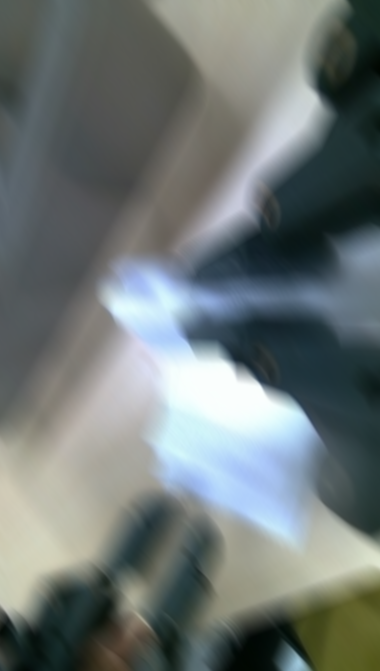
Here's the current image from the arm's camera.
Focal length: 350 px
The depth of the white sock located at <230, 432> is 15.0 centimetres.
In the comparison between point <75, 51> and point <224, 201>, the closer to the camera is point <75, 51>.
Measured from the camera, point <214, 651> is 120.3 centimetres away.
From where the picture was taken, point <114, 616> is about 18.0 centimetres away.
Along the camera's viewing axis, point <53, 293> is 16.7 centimetres out.
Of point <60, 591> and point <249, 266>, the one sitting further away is point <60, 591>.
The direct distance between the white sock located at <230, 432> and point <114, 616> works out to 12.4 centimetres.
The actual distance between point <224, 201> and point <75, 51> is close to 8.2 centimetres.
